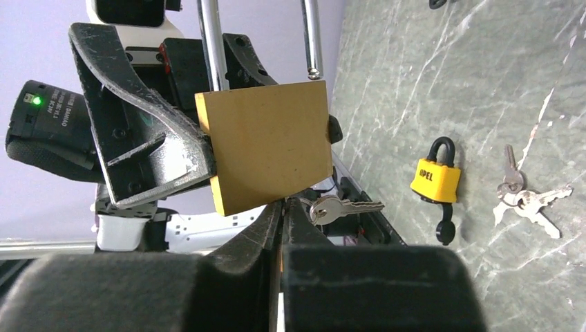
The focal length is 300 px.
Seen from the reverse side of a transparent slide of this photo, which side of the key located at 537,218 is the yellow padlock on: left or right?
right
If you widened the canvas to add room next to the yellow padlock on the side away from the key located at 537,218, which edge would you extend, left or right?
left
